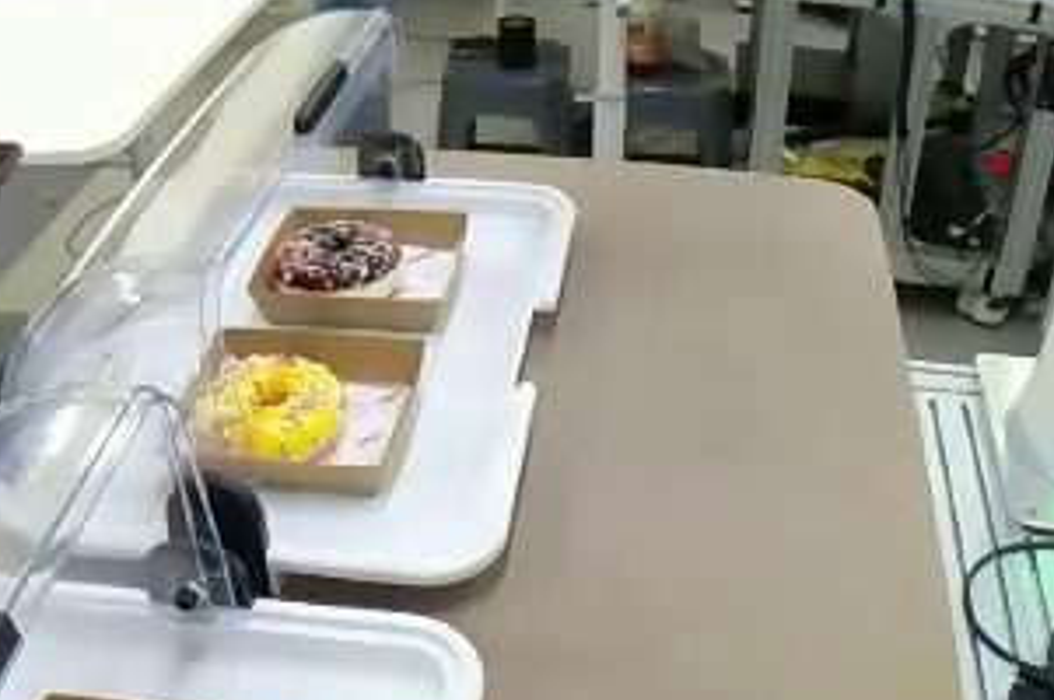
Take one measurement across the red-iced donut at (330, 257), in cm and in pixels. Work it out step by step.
Physical size ≈ 8.8 cm
Edge pixels: (279, 260), (402, 249)
Size in pixels = √((402 - 279)² + (260 - 249)²) = 123 px
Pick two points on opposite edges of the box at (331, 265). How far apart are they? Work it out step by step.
Physical size ≈ 14.9 cm
Edge pixels: (258, 261), (461, 273)
Size in pixels = √((461 - 258)² + (273 - 261)²) = 203 px
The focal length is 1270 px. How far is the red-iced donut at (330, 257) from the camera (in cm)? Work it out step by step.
Depth = focal length · physical size / size in pixels = 1270 · 8.8 / 123 = 90.9 cm
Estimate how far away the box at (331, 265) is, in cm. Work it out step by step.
Depth = focal length · physical size / size in pixels = 1270 · 14.9 / 203 = 93.2 cm
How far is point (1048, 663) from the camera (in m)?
0.85
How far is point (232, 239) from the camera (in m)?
0.63
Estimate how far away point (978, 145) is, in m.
2.47
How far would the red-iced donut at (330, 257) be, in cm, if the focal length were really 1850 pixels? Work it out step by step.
Depth = focal length · physical size / size in pixels = 1850 · 8.8 / 123 = 132.4 cm
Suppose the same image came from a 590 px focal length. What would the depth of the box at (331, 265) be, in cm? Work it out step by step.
Depth = focal length · physical size / size in pixels = 590 · 14.9 / 203 = 43.3 cm
